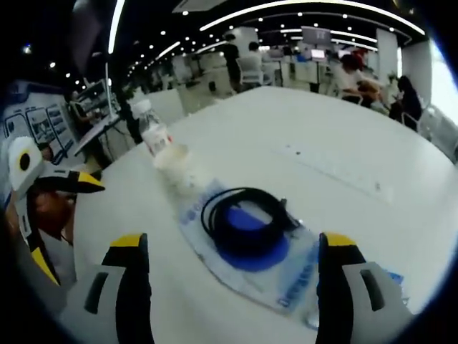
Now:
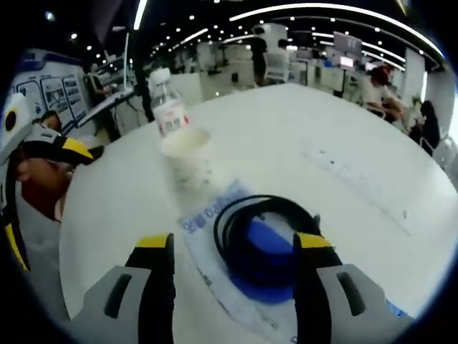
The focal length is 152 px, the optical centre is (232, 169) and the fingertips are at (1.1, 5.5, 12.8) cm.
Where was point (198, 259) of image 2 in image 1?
[193, 243]
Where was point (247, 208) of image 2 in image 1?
[225, 199]
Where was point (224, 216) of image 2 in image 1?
[207, 208]
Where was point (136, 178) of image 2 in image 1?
[135, 192]
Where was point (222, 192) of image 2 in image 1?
[205, 190]
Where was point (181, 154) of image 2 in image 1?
[169, 166]
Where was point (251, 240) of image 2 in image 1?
[231, 223]
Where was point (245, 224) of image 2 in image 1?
[224, 212]
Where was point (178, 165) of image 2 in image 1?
[169, 174]
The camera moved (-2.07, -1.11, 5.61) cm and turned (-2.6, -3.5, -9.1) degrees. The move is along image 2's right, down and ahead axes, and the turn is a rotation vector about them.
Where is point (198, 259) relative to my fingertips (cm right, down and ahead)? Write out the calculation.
In image 1: (193, 243)
Lens distortion: too large to triangulate
Depth by eye ≈ 13.8 cm
Right of the camera ≈ -3.6 cm
Down from the camera ≈ 9.5 cm
From the fingertips = (right, down, depth) - fingertips = (-3.6, 9.5, 13.8) - (1.1, 5.5, 12.8) = (-4.7, 4.0, 1.0) cm
Between the fingers? no
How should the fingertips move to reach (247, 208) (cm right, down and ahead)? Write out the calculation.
In image 1: (225, 199)
Lens distortion: small
Without the rotation = (225, 199) rotated by (2.6, 3.5, 9.1) degrees = (230, 191)
Parallax in x = 230 - 247 = -17 px
Pixels from centre = 230 - 232 = -2 px
Depth = (focal length * move right - pixels from centre * move ahead) / parallax = (152 * (-2.07) - (-2) * 5.61) / (-17) = (-314.64 - (-11.22)) / (-17) = -303.42 / (-17) = 17.8 cm
Right of the camera = (x - centre x) * depth / focal length = (247 - 232) * 17.8 / 152 = 1.8 cm
Down from the camera = (y - centre y) * depth / focal length = (208 - 169) * 17.8 / 152 = 4.6 cm
From the fingertips = (right, down, depth) - fingertips = (1.8, 4.6, 17.8) - (1.1, 5.5, 12.8) = (0.7, -0.9, 5.0) cm
Between the fingers? no
